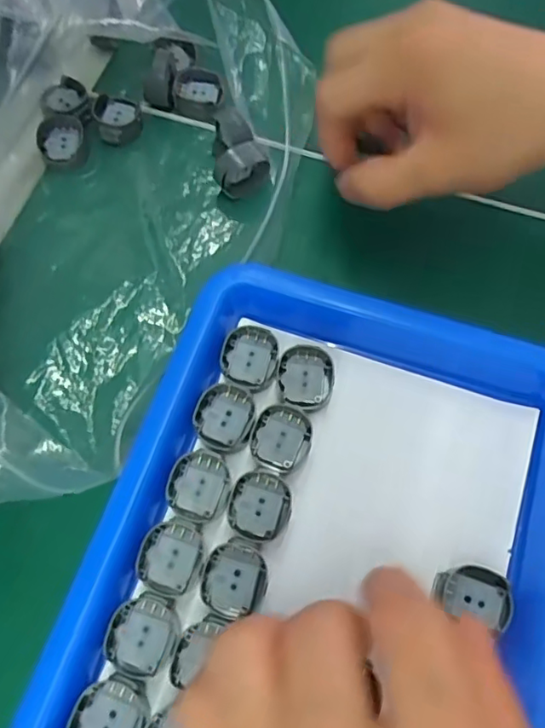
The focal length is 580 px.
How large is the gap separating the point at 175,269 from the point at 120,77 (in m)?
0.16

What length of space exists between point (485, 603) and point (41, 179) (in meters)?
0.30

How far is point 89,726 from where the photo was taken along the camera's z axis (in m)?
0.21

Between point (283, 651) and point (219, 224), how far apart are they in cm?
22.0

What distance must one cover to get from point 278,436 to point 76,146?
201 millimetres

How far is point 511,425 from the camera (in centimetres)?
25.3

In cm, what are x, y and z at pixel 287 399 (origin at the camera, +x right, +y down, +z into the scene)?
(0.7, 1.6, 25.5)

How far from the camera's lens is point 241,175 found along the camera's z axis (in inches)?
12.17

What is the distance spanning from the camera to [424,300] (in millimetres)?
341

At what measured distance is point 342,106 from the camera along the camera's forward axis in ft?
0.82

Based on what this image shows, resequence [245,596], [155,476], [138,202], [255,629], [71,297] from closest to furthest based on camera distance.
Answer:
[255,629] < [245,596] < [155,476] < [71,297] < [138,202]

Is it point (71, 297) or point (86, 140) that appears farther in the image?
point (86, 140)

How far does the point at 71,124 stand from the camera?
0.32 m

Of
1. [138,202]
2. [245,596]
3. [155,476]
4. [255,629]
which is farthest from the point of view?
[138,202]

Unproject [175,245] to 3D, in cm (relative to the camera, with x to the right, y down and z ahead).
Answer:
(-5.0, -6.1, 30.2)

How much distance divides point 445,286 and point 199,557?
0.21 metres

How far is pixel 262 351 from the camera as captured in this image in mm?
263

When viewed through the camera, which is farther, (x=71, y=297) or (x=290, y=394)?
(x=71, y=297)

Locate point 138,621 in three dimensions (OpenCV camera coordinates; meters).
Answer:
(-0.051, 0.098, 0.221)

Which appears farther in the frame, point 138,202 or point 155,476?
point 138,202

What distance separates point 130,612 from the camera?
222mm

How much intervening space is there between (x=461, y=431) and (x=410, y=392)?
0.03 meters

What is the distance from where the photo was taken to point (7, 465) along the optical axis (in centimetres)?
20.0
